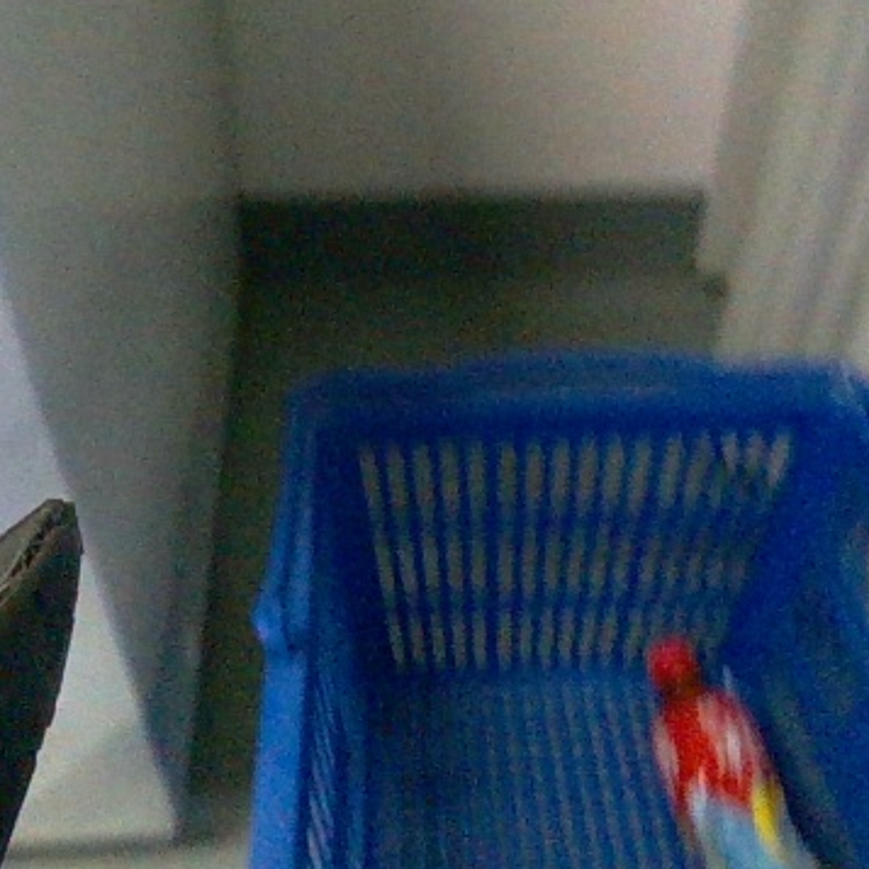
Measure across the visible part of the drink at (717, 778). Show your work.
Physical span ≈ 5.9 cm
Opposite edges: (674, 798), (767, 756)
Span in pixels = √((767 - 674)² + (798 - 756)²) = 102 px
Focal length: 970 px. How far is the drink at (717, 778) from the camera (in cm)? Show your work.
Distance = focal length × physical span / span in pixels = 970 × 5.9 / 102 = 56.1 cm
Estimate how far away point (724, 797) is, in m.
0.542
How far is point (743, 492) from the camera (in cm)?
55.3
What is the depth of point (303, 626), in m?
0.422
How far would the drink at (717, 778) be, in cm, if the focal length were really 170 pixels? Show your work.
Distance = focal length × physical span / span in pixels = 170 × 5.9 / 102 = 9.8 cm
